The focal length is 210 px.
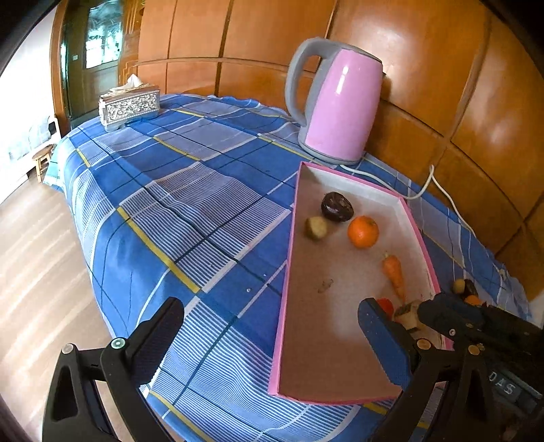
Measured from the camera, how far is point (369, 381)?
0.134m

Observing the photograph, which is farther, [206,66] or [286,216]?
[206,66]

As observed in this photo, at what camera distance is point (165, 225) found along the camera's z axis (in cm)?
20.6

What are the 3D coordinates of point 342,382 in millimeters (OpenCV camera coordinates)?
(59, 118, 133)

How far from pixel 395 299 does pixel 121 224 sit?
0.322 metres

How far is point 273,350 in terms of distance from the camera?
0.481 feet

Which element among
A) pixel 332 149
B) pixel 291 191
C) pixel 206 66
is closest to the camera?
pixel 291 191

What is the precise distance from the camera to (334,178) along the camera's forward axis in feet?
0.998

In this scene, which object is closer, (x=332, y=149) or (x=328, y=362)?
(x=328, y=362)

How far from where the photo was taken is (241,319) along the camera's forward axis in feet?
0.518

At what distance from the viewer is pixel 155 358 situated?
0.223 ft

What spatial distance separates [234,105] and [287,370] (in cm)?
67.4

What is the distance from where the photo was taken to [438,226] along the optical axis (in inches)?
13.21

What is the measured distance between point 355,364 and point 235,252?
0.503 ft

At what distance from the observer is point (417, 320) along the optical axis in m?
0.154

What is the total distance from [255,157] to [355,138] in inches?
7.65

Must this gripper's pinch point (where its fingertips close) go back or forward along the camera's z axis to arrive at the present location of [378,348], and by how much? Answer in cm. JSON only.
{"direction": "back", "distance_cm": 5.3}

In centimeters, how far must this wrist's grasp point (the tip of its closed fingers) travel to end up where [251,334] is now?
4.9

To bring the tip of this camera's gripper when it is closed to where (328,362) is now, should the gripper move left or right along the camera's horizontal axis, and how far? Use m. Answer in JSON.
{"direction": "right", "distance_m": 0.048}

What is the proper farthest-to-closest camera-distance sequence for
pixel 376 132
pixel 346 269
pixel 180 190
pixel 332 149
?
pixel 376 132 > pixel 332 149 > pixel 180 190 > pixel 346 269

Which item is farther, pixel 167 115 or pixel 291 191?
pixel 167 115

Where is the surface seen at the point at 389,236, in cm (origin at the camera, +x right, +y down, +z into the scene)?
(16.9, -0.1, 26.3)

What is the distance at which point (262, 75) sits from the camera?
1.687 ft

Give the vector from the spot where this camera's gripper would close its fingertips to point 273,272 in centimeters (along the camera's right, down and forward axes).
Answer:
(0.3, -0.2, 6.3)

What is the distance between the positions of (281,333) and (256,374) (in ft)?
0.148

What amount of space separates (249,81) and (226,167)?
1.544 feet

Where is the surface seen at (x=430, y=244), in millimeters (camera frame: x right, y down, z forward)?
(283, 13, 288)
